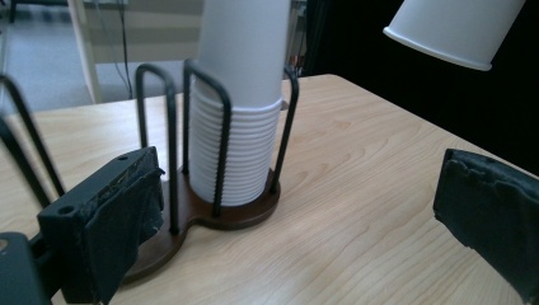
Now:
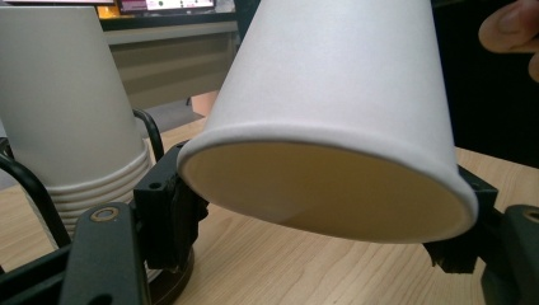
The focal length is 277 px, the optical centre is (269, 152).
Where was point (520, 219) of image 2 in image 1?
on the gripper
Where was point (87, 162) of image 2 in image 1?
[254, 93]
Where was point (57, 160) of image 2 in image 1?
[237, 87]
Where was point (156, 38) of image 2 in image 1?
out of view
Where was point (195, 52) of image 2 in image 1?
hidden
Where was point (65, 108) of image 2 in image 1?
[257, 48]
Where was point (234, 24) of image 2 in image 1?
out of view
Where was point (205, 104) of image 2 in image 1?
hidden
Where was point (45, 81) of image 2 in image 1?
[253, 25]
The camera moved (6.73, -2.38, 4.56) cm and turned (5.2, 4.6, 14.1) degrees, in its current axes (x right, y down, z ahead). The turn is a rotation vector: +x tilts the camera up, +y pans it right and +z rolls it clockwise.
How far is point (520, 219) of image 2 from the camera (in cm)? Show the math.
In image 1: it moves with the camera, so can't triangulate
Depth by eye ≈ 6.4 cm
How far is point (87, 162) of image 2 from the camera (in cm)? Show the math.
In image 1: (254, 93)
Lens distortion: small
With the camera's turn undone = (254, 93) rotated by (-5.2, -4.6, -14.1) degrees = (221, 126)
Shift in x = 221 − 87 = 134 px
Pixels from centre = 221 − 269 = -48 px
Depth = (focal length × move right − pixels from centre × move ahead) ÷ shift = (277 × 6.73 − (-48) × 4.56) ÷ 134 = (1864.21 − (-218.88)) ÷ 134 = 2083.09 ÷ 134 = 15.5 cm
